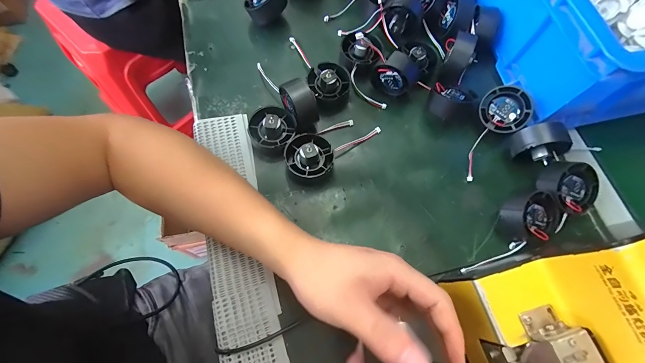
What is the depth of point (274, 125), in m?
0.317
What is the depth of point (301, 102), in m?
0.317
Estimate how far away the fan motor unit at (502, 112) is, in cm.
35.0
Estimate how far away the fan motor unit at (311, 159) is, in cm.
32.0
